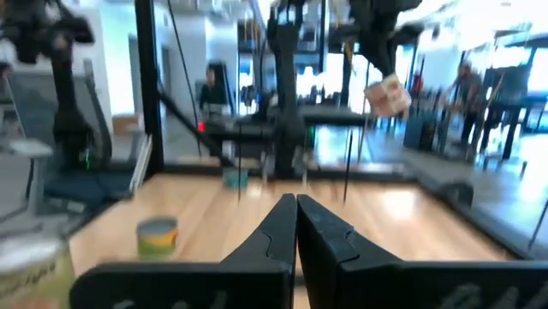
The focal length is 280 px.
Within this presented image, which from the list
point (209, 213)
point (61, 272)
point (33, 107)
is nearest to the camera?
point (61, 272)

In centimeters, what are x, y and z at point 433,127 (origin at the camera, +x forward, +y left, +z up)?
(419.6, -246.7, 43.7)

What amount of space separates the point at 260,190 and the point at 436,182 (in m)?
0.454

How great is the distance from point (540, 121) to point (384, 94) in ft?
14.883

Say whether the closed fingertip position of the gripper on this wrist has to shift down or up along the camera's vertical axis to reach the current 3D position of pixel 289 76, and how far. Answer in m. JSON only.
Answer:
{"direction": "up", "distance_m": 0.224}

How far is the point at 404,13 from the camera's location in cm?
46.4

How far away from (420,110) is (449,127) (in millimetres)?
487

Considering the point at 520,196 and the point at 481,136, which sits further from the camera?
the point at 481,136

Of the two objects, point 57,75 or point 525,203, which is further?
point 525,203

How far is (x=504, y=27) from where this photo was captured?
3.574 m

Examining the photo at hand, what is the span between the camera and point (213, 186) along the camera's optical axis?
27.75 inches

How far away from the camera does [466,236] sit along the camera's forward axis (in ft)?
1.637

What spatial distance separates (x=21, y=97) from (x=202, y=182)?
1.129 m

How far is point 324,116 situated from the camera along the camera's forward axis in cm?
114.3

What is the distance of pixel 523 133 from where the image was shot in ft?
11.883

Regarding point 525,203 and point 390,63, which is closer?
point 390,63

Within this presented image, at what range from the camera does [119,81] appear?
357.2cm

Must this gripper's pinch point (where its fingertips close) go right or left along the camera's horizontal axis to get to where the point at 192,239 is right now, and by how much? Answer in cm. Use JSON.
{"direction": "left", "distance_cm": 14.4}

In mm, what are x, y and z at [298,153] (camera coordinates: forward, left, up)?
(772, -73, 8)

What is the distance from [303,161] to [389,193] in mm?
240

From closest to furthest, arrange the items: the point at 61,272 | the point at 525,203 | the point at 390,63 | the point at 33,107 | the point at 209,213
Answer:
1. the point at 61,272
2. the point at 390,63
3. the point at 209,213
4. the point at 33,107
5. the point at 525,203

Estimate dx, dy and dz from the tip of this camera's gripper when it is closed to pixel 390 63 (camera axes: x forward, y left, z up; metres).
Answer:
(0.361, -0.193, 0.177)

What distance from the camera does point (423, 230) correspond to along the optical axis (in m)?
0.517

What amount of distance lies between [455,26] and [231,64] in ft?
10.522

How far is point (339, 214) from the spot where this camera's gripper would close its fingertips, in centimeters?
49.3

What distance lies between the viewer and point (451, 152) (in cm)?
406.0

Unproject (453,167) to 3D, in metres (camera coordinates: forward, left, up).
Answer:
(3.740, -2.470, -0.158)
